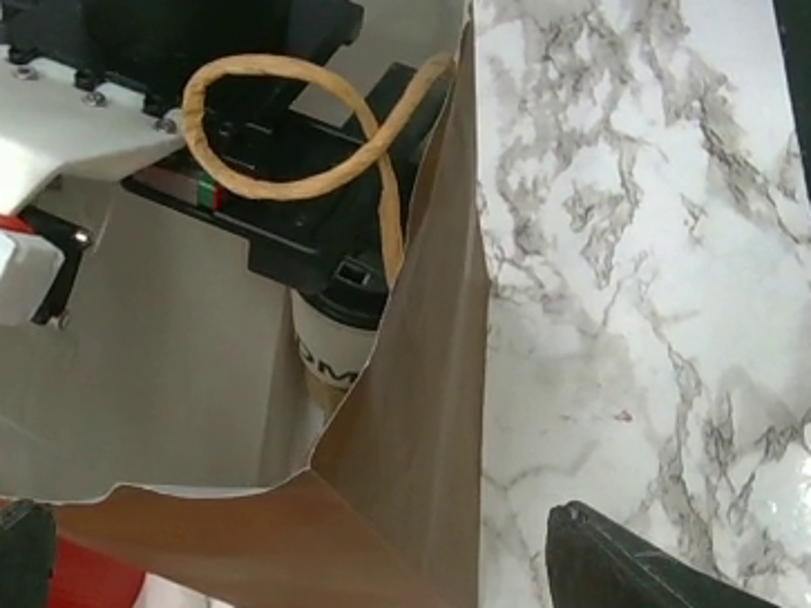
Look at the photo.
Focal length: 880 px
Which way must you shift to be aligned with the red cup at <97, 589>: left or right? left
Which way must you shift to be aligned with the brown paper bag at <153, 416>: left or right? left
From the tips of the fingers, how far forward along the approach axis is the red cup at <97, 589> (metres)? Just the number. 0.156
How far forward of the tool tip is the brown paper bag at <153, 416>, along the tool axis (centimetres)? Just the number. 16.1
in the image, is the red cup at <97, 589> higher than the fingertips no
